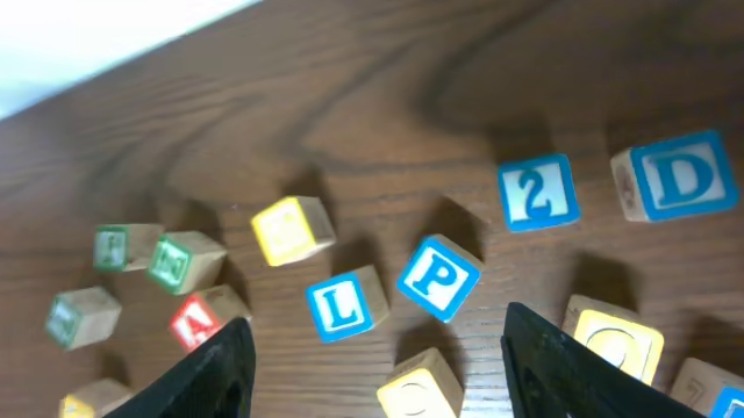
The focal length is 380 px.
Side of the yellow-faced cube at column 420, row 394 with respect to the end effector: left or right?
Right.

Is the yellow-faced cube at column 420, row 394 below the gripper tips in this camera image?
Yes.

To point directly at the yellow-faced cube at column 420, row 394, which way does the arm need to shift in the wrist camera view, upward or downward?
Down.

